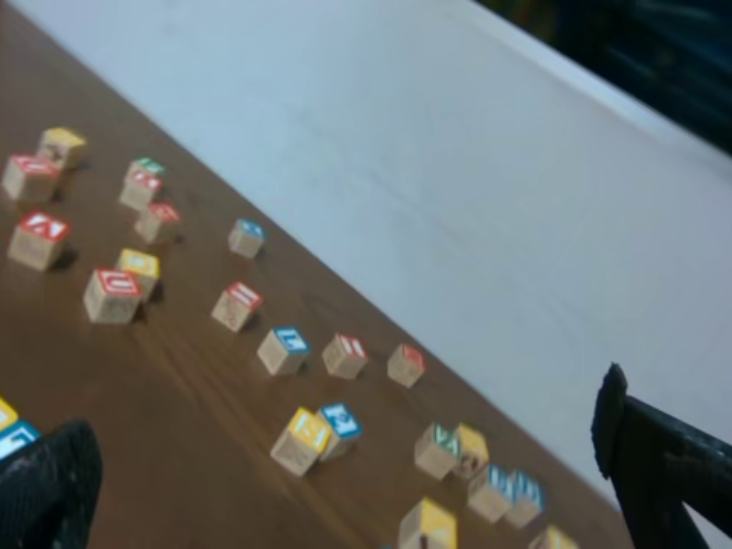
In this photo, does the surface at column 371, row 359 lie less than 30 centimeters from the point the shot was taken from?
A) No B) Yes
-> A) No
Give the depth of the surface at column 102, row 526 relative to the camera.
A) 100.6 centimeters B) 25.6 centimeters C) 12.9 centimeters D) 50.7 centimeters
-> B) 25.6 centimeters
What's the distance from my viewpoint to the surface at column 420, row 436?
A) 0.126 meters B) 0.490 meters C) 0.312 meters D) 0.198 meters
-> B) 0.490 meters
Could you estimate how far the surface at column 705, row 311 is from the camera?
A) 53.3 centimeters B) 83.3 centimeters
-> A) 53.3 centimeters
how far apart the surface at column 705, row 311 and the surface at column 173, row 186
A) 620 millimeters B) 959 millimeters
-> A) 620 millimeters
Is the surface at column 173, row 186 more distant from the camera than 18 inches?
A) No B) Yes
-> B) Yes
